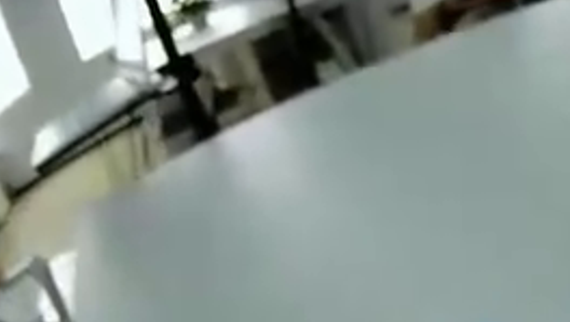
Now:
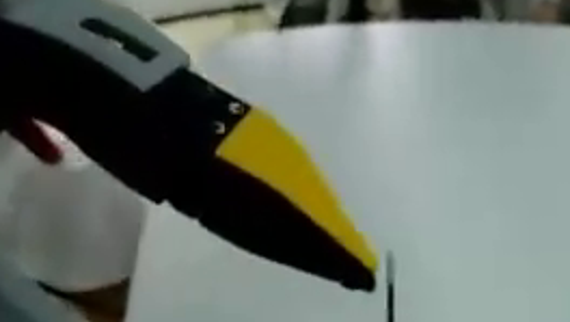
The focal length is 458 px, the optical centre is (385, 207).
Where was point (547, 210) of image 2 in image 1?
[340, 285]
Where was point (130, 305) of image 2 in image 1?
out of view
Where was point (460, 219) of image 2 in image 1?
out of view
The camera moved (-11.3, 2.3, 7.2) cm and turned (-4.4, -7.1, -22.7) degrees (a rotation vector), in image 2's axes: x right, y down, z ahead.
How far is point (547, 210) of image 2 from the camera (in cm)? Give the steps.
In image 1: (340, 285)
Lens distortion: too large to triangulate
Estimated depth ~ 28.5 cm
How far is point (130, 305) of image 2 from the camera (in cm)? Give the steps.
In image 1: out of view, so can't triangulate
Estimated depth ~ 20.9 cm
